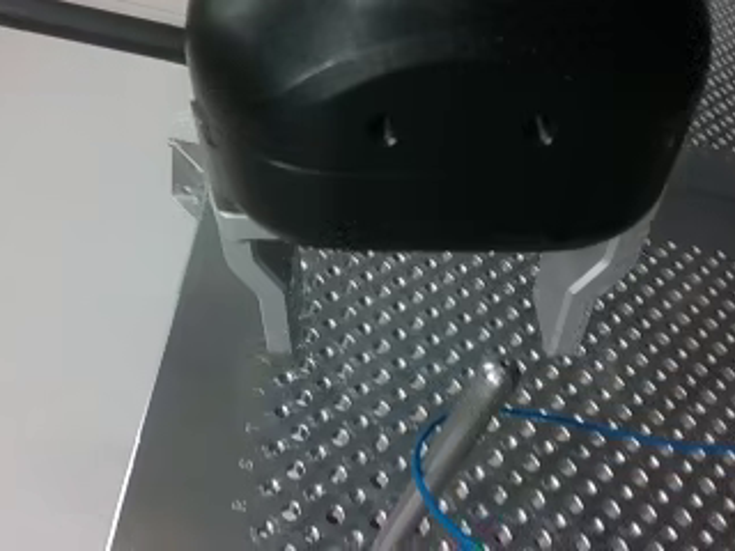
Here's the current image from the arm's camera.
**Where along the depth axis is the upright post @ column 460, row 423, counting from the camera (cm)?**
20.8 centimeters

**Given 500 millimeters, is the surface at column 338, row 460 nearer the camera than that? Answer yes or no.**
yes

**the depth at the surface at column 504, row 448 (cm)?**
35.8 centimeters

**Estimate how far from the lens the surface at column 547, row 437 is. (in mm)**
369 millimeters

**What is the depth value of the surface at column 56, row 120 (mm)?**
489 millimeters

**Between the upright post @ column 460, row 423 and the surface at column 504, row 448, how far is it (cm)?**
16.3 centimeters

